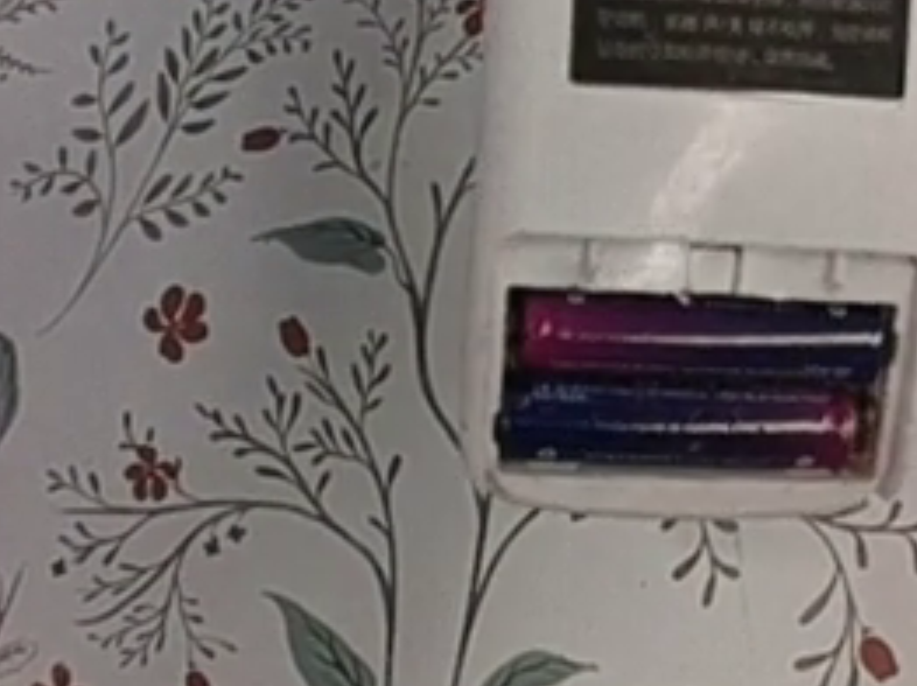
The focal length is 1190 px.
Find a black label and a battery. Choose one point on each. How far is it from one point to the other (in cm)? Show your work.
Black label: pixel (680, 8), depth ≈ 12.1 cm
Battery: pixel (642, 334), depth ≈ 12.7 cm
Difference in the image plane ≈ 3.4 cm
Depth difference = 12.7 − 12.1 = 0.6 cm
Total distance = √(difference in the image plane² + depth difference²) = √(3.4² + 0.6²) = 3.5 cm
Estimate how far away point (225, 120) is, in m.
0.282
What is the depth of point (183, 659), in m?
0.245
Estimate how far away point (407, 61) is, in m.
0.284
